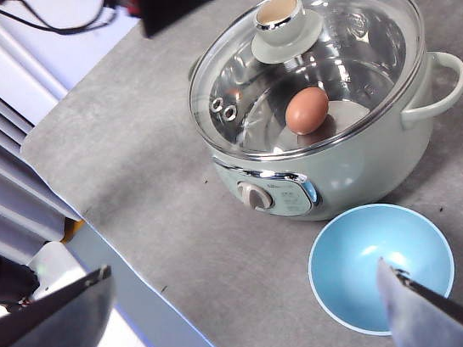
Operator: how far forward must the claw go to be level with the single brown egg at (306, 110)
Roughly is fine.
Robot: about 0.31 metres
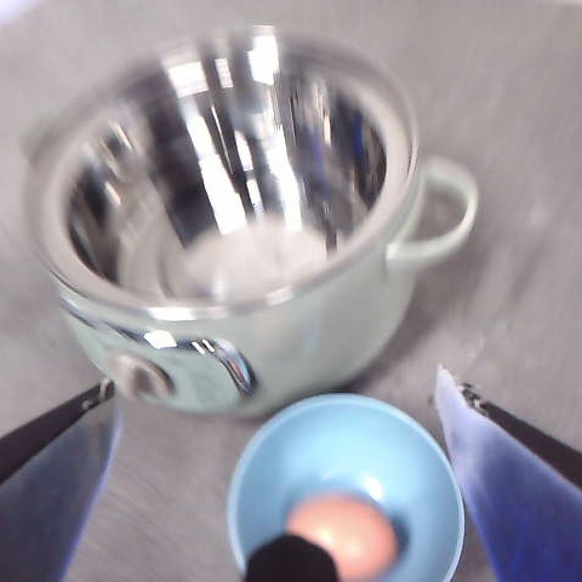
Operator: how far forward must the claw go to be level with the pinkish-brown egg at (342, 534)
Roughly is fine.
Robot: about 0.11 metres
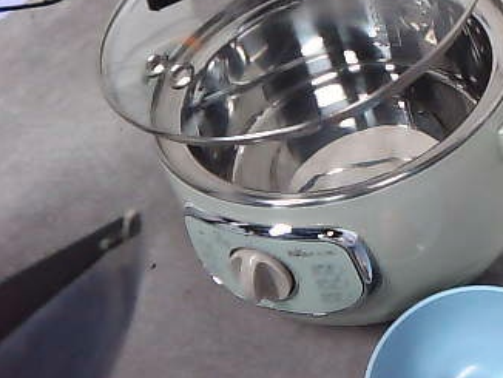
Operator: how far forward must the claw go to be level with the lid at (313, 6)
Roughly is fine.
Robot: about 0.38 metres
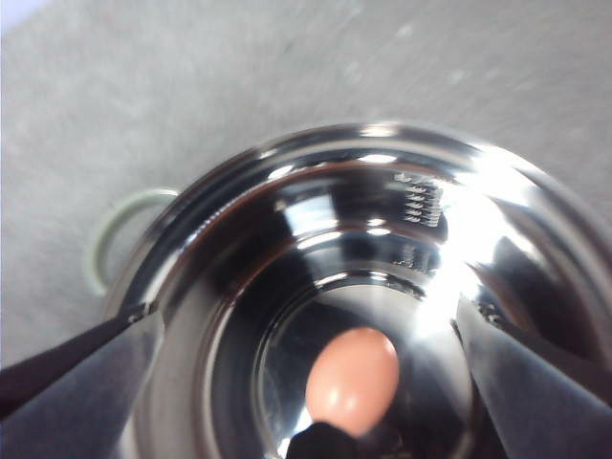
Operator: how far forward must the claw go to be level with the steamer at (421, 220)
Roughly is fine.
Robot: about 0.12 metres
